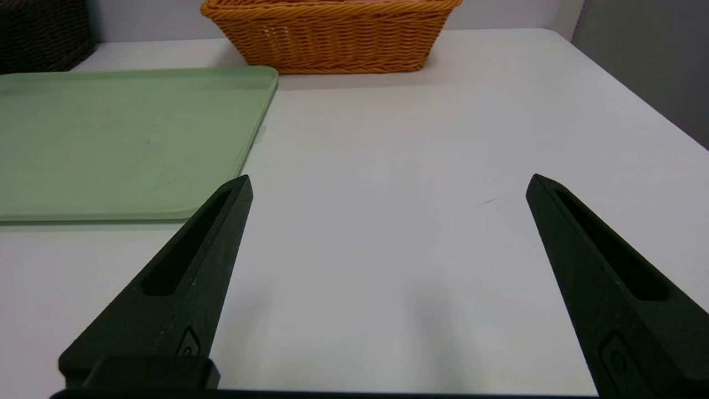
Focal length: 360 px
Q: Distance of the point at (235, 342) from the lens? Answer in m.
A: 0.192 metres from the camera.
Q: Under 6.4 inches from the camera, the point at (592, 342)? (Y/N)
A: Y
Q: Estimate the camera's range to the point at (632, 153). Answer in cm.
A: I'd say 30.3 centimetres.
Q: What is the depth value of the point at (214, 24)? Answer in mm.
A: About 561 millimetres.
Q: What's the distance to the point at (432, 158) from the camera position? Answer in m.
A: Somewhere near 0.310 metres.
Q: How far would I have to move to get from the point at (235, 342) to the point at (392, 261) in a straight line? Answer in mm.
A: Straight line: 102 millimetres.
